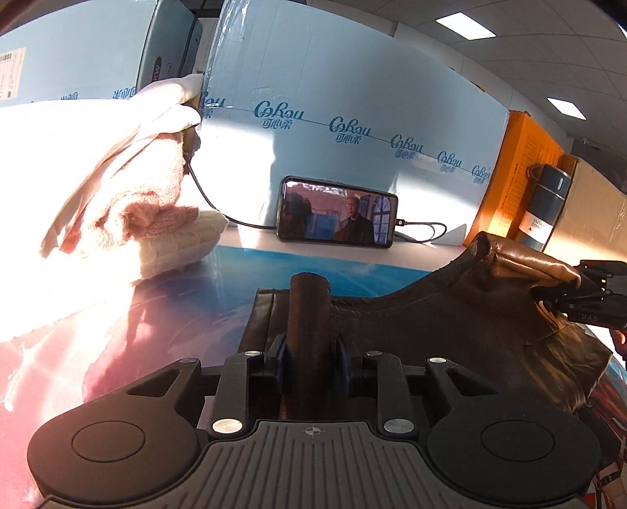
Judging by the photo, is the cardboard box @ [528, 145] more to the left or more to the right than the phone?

right

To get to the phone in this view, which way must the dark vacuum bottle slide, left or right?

left

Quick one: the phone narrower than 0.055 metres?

Nope.

